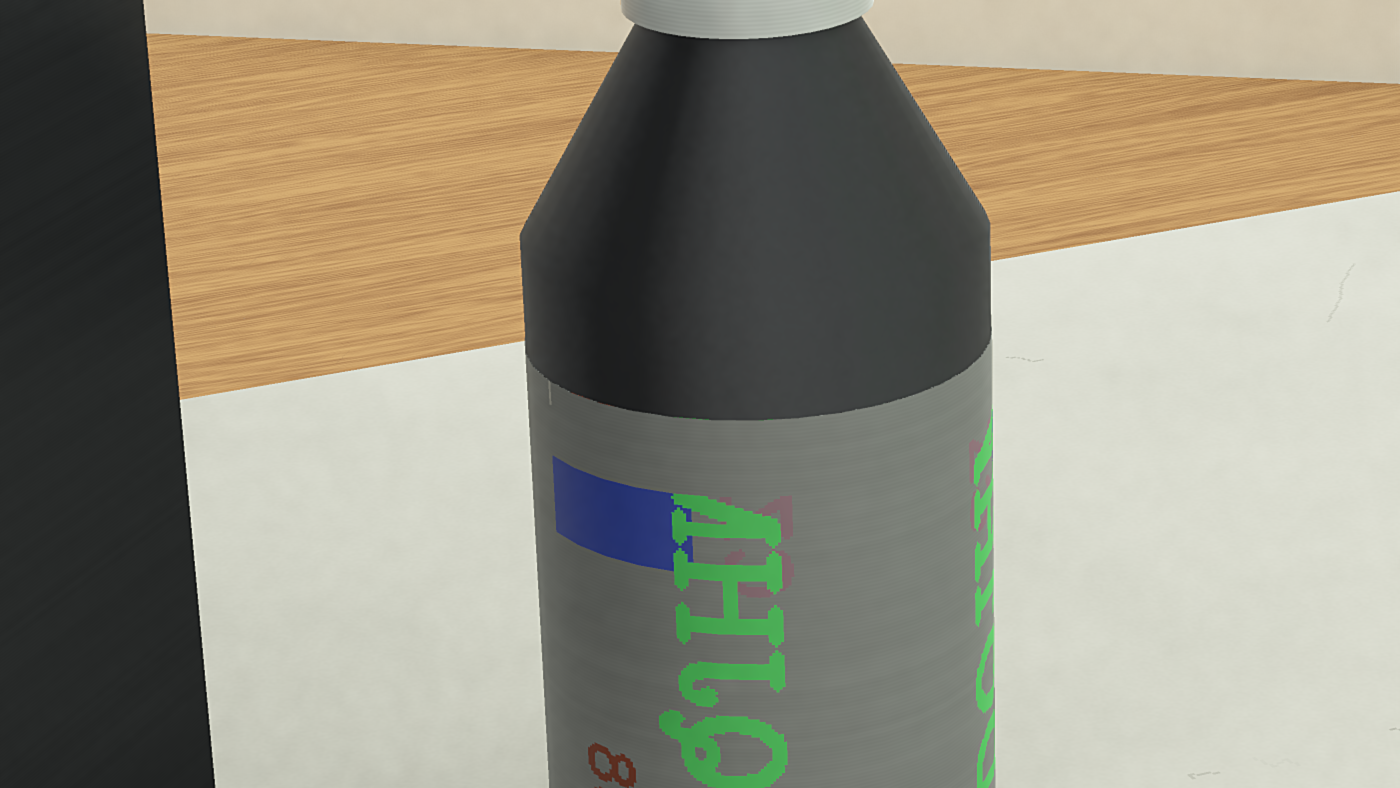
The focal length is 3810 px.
**Question:** So how far away from us is the point at x=734, y=561 in this picture? Answer in cm. A rough figure will do.
**Answer:** 45 cm

**Question:** How far from the point at x=734, y=561 is the point at x=78, y=479? Answer in cm. A rough figure will do.
**Answer:** 8 cm

**Question:** From this vantage point, how far off is the point at x=1390, y=127? Answer in cm. A rough figure will do.
**Answer:** 295 cm

